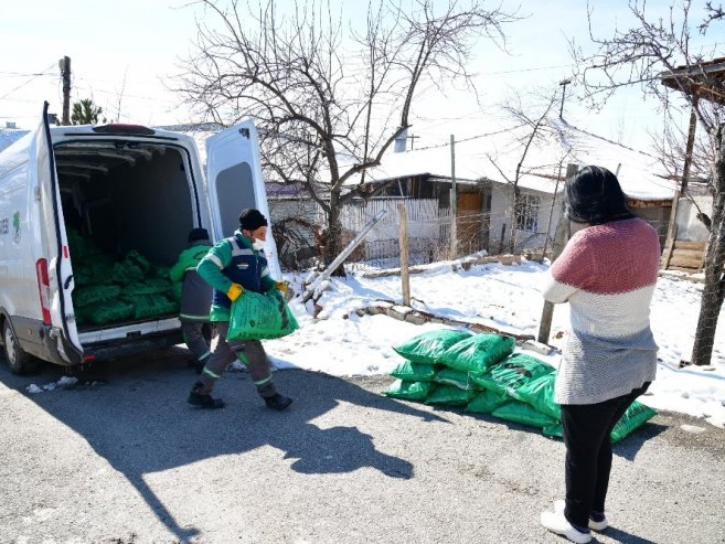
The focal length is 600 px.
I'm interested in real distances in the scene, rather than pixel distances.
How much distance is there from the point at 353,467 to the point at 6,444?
2.69 metres

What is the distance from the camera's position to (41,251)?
16.9ft

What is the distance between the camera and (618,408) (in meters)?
2.95

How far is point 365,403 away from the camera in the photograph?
520 centimetres

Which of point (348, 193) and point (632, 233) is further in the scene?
point (348, 193)

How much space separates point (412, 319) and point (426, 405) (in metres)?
2.39

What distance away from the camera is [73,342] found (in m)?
5.04

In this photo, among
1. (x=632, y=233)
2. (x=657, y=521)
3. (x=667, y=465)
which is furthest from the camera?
(x=667, y=465)

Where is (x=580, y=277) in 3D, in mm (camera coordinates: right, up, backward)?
(990, -25, -2731)

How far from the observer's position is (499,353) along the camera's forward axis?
16.1 ft

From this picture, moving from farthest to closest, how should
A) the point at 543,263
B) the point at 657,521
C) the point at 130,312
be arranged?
the point at 543,263 → the point at 130,312 → the point at 657,521

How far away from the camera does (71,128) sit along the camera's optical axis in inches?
218

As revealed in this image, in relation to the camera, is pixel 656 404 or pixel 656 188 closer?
pixel 656 404

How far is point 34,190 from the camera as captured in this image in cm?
516

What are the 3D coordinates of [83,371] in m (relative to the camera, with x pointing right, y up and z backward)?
(-3.02, -1.07, -6.35)

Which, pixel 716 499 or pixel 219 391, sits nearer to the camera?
pixel 716 499

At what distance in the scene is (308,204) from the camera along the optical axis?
14.2 m

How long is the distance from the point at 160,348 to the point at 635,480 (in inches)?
177

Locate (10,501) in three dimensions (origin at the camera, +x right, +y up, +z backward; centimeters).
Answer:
(-212, -138, -353)

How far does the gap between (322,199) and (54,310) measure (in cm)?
711

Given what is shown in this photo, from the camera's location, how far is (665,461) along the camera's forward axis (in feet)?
13.0

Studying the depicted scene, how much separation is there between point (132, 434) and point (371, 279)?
680 cm

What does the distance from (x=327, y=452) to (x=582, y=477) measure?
183cm
